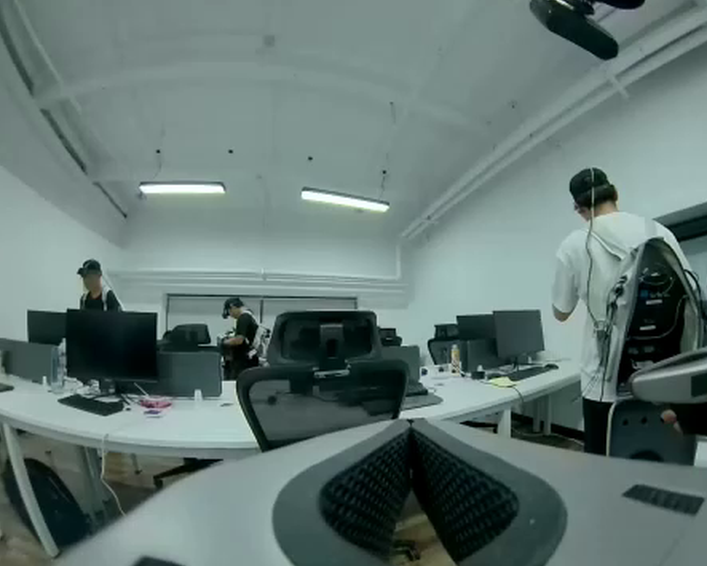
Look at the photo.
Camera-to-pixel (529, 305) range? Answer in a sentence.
Pixel (529, 305) has a depth from the camera of 2.07 metres.
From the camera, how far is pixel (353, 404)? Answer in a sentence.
From the viewpoint of this photo, pixel (353, 404) is 0.69 metres away.
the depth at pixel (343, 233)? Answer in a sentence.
The camera is separated from pixel (343, 233) by 4.57 metres.
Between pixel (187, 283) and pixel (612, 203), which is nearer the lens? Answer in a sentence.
Between pixel (612, 203) and pixel (187, 283), the one more in the foreground is pixel (612, 203).
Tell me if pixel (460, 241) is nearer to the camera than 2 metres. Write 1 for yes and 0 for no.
0
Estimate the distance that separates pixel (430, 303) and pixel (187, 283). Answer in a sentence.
Going straight from pixel (430, 303) to pixel (187, 283) covers 4.12 metres.
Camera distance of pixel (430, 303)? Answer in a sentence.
Along the camera's viewing axis, pixel (430, 303) is 3.94 metres out.
